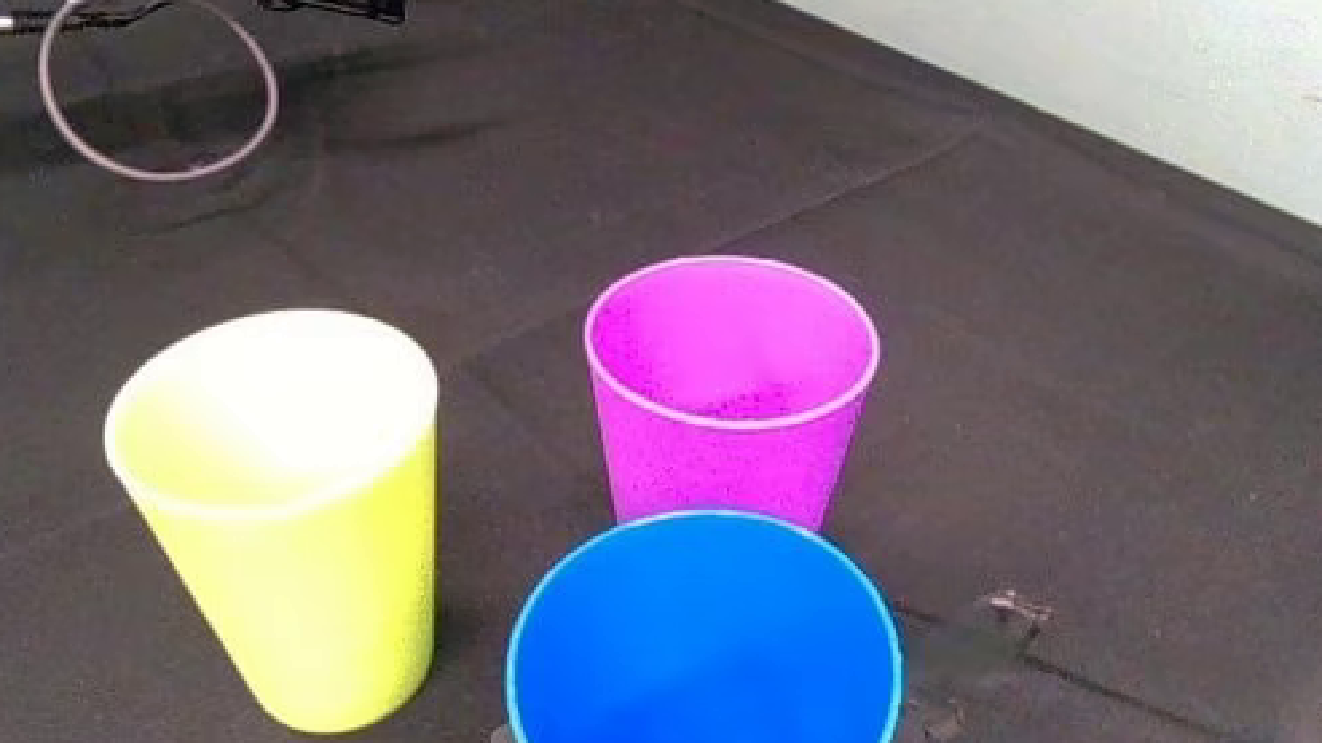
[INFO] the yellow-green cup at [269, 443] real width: 54 mm
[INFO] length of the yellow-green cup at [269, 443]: 92 mm
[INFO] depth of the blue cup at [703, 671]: 186 mm
